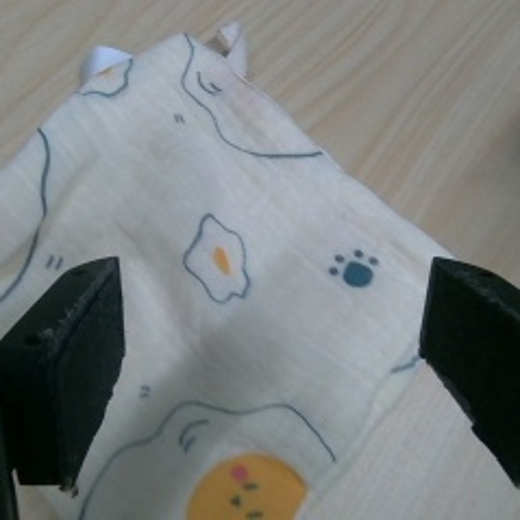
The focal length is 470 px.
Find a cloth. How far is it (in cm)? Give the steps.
Pixel: (170, 177)
Endpoints: (32, 136), (336, 477)
Apparent span = sqrt((336 - 32)^2 + (477 - 136)^2) = 457 px
True span ≈ 14.8 cm
Depth = focal length * true span / apparent span = 470 * 14.8 / 457 = 15.2 cm
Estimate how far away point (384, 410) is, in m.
0.16
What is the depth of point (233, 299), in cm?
15.6
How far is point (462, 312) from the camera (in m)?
0.09
